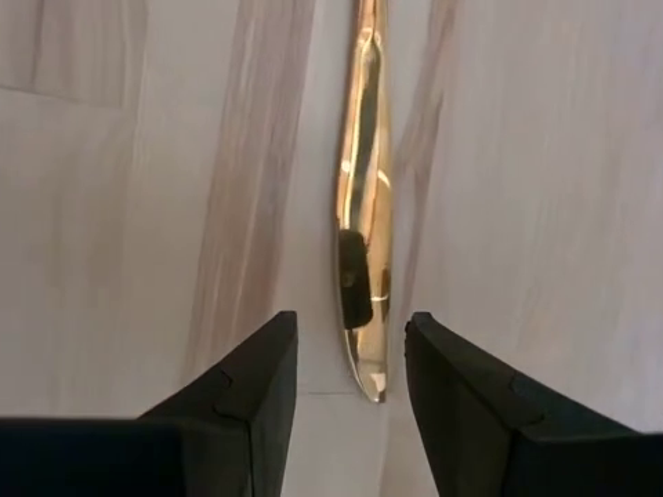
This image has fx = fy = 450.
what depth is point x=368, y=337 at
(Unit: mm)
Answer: 149 millimetres
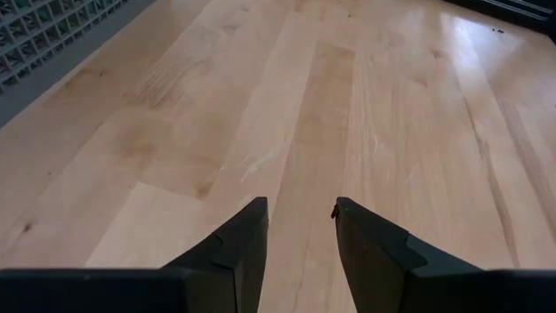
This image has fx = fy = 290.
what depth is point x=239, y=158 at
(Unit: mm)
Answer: 228 millimetres
